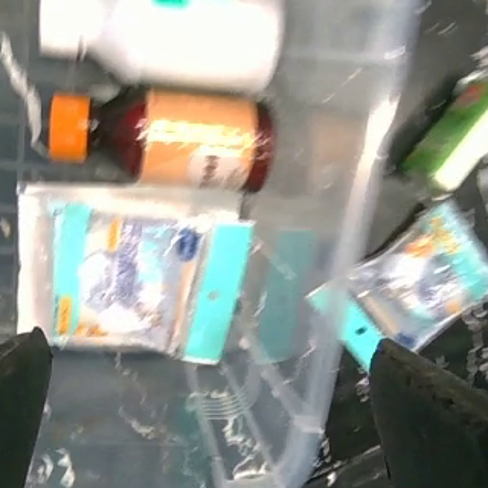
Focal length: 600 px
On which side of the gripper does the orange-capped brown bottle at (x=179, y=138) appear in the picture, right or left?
left
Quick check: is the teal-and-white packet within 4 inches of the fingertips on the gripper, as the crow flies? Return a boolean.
false
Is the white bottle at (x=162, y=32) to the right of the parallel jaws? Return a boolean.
false
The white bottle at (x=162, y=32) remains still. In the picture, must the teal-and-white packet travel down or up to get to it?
up
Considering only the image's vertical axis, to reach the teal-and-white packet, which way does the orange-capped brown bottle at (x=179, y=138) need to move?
down
